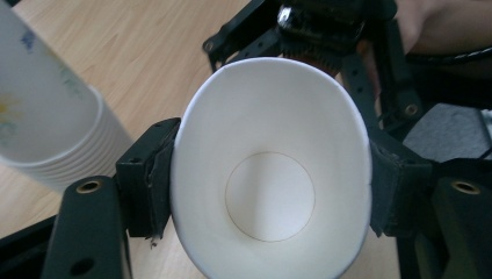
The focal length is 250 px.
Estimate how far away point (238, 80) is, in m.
0.09
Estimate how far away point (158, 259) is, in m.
0.21
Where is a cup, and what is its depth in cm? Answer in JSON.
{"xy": [272, 174], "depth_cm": 11.2}
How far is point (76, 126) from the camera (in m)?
0.16
